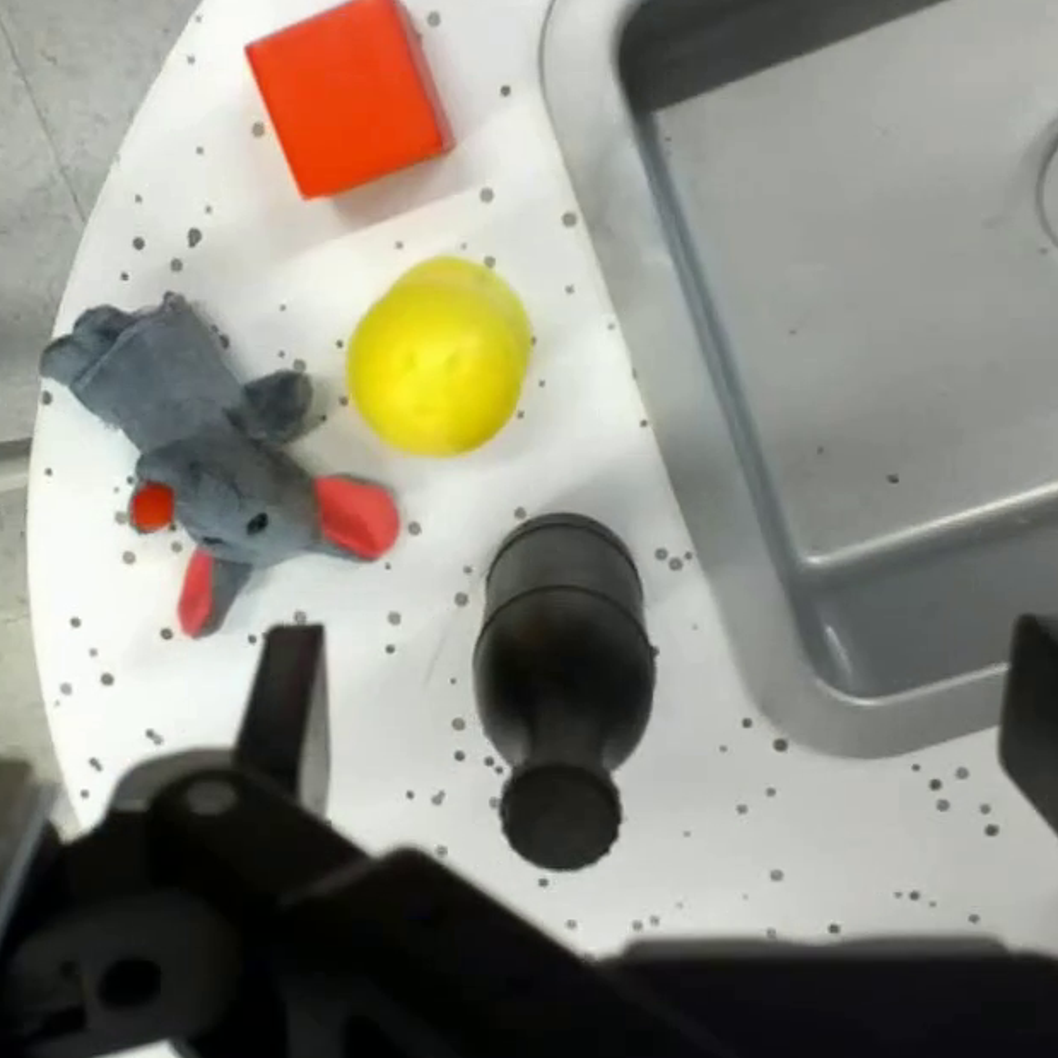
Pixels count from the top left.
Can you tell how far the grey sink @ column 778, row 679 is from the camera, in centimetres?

27.8 cm

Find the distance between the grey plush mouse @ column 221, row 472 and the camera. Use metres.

0.245 m

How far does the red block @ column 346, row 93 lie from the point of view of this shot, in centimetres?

23.1 cm

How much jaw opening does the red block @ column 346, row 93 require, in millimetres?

31 mm

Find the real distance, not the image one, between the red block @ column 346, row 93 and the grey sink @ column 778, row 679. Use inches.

6.0 in

